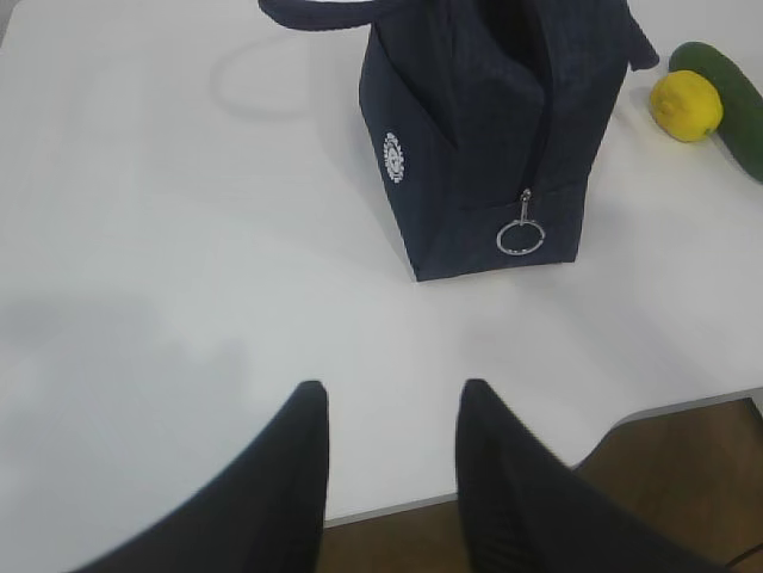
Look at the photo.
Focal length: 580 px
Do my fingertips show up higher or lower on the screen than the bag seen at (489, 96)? The fingertips are lower in the photo.
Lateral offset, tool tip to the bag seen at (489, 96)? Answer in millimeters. Should be 52mm right.
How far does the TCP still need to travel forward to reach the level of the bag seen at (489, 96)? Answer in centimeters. Looks like 21.6cm.
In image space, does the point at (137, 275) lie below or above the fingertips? The point at (137, 275) appears above the fingertips in the shot.
